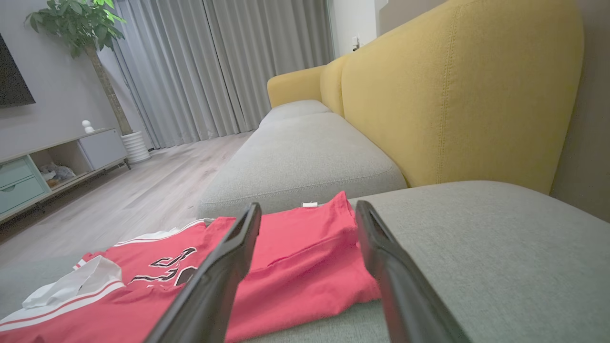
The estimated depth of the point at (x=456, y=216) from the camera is 30.2 cm.
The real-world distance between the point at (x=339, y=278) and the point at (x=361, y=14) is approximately 208.7 cm.
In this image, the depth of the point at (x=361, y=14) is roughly 171.7 cm.
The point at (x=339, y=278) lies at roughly 21.6 cm from the camera.
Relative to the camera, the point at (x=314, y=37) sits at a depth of 313.3 cm.
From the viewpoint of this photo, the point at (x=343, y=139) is 80.4 cm away.
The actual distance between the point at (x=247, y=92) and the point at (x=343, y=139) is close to 300.7 cm.
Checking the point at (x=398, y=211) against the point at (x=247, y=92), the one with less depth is the point at (x=398, y=211).
